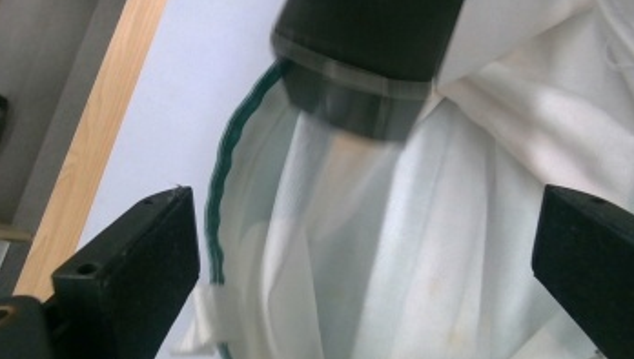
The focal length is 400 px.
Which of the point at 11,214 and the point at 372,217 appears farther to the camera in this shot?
the point at 11,214

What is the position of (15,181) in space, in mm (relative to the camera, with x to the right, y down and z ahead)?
(-1069, 6, 1407)

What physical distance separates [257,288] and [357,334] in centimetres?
10.6

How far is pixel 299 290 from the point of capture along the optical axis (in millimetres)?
239

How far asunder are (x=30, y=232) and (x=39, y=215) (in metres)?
0.059

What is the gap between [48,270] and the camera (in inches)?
16.18

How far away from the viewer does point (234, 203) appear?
194 millimetres

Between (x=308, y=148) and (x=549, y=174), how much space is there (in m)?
0.133

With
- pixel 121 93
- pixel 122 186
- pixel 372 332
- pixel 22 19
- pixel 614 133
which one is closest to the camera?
pixel 614 133

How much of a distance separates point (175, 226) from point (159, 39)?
0.381m

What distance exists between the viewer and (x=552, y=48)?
235mm

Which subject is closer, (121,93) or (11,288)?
(121,93)

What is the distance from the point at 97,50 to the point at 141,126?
4.173ft

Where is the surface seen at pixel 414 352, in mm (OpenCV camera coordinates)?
(61, 108, 243)

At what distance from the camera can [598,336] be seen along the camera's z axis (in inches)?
3.04

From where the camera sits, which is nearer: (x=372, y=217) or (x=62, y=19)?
(x=372, y=217)

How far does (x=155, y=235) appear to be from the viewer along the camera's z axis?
0.079 m

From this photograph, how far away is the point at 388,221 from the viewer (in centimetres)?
27.0

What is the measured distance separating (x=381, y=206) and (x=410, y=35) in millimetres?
179

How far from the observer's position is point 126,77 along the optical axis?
0.444m

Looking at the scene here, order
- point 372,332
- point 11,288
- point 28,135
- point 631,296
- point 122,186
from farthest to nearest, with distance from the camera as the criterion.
point 28,135, point 11,288, point 122,186, point 372,332, point 631,296

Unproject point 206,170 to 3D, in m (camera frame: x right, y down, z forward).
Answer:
(-0.095, -0.008, 0.343)

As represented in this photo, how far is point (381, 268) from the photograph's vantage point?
0.868ft
